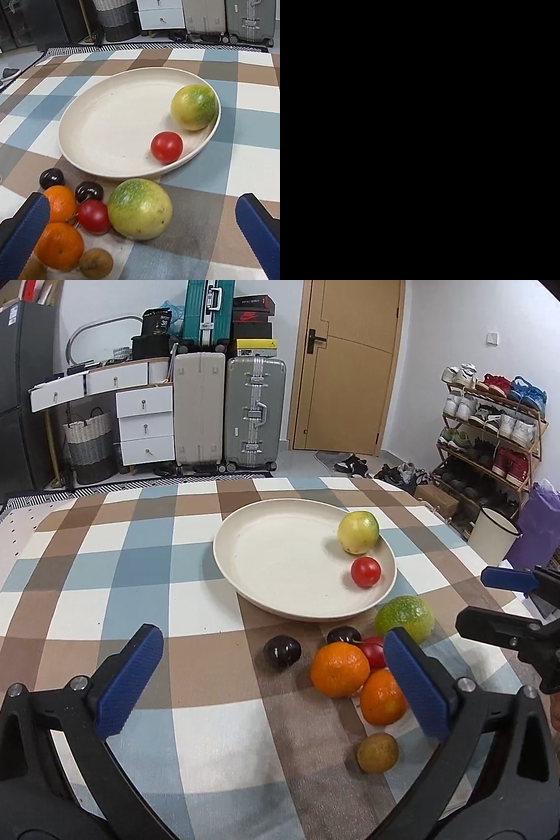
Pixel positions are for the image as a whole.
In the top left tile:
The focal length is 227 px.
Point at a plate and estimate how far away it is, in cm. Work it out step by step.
Position in the image: (110, 121)
Edge pixels: (58, 128), (220, 119)
Size in pixels = √((220 − 58)² + (128 − 119)²) = 162 px
Actual size ≈ 23.3 cm
Distance from the camera = focal length × actual size / size in pixels = 227 × 23.3 / 162 = 32.6 cm
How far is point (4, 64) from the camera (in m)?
2.62
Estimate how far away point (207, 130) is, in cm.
29.2
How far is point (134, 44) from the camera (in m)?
1.98
